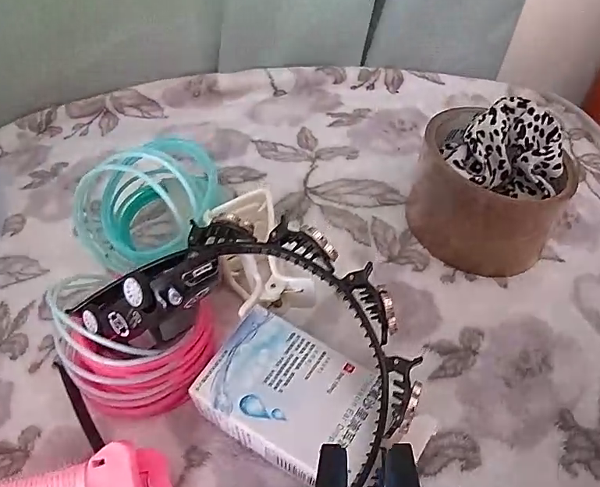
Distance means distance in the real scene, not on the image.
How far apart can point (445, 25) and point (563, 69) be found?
140 millimetres

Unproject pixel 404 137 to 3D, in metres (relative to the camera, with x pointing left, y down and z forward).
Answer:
(-0.069, -0.074, 0.317)

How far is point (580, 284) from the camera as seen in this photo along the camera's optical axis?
0.765 ft

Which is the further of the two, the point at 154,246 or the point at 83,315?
the point at 154,246

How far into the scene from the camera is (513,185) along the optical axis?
0.728 feet

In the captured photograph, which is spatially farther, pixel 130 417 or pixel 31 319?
pixel 31 319

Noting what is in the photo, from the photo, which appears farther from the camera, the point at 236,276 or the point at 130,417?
the point at 236,276

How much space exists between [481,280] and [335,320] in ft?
0.266

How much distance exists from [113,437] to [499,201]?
198mm

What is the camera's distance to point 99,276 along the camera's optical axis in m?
0.218

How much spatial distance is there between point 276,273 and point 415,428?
8.6 cm

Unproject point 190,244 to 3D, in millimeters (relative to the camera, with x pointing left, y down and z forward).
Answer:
(41, -1, 178)

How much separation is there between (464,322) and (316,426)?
0.098 meters

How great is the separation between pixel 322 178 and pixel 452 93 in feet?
0.525

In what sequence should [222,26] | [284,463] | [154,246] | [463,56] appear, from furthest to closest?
1. [463,56]
2. [222,26]
3. [154,246]
4. [284,463]

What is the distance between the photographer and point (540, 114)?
8.54 inches

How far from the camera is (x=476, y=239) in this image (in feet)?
0.725

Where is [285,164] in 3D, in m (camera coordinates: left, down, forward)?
(0.010, -0.049, 0.293)

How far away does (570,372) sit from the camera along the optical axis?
19.5cm

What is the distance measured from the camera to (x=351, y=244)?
9.77 inches

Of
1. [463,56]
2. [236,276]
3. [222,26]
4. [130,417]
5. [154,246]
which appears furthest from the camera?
[463,56]

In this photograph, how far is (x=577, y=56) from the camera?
369 mm

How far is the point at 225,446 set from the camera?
0.176 m
